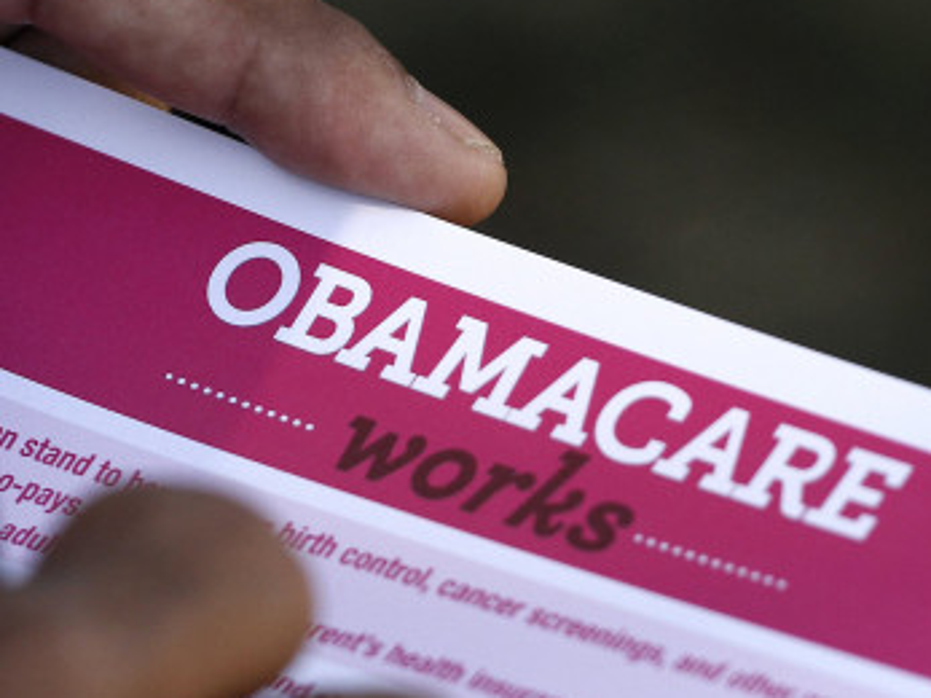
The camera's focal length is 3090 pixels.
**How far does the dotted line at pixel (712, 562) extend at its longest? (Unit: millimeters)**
20mm

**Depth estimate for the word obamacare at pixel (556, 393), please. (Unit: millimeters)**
395mm

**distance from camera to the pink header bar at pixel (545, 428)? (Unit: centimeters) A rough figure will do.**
39cm

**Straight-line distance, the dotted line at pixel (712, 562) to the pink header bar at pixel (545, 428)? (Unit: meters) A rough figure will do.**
0.03m

